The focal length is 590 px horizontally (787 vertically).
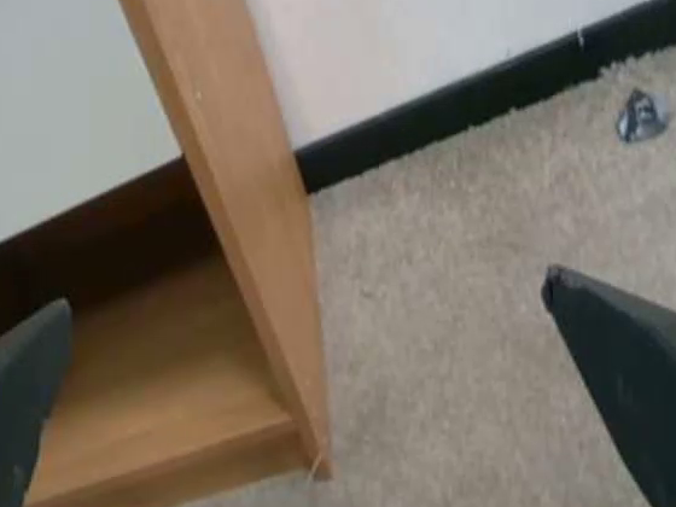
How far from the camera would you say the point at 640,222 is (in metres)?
0.600

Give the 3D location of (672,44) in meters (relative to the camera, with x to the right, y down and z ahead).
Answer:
(0.386, -0.184, 0.730)

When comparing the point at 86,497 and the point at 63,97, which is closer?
the point at 63,97

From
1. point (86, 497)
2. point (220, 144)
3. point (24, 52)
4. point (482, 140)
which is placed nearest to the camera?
point (24, 52)

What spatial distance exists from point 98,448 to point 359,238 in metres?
0.338

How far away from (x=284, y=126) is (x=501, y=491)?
394mm

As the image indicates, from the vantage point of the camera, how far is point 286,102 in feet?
2.328

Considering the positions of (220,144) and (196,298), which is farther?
(196,298)

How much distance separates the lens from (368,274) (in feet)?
2.180

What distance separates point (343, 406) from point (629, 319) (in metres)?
0.486

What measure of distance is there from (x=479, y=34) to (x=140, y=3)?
48.1cm

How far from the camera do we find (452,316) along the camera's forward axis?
0.600 meters

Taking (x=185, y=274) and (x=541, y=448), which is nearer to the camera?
(x=541, y=448)

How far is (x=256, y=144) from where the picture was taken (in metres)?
0.526

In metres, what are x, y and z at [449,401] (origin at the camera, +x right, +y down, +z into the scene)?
(0.098, 0.099, 0.544)

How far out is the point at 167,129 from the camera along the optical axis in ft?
1.147

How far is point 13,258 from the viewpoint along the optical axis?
0.726 m

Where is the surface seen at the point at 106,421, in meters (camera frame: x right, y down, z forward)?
(-0.220, 0.121, 0.538)

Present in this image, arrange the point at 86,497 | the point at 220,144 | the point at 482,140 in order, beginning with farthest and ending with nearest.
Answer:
the point at 482,140
the point at 86,497
the point at 220,144

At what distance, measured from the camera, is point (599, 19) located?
711 mm

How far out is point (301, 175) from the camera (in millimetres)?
757

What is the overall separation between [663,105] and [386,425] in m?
0.412

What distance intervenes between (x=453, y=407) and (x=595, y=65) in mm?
388
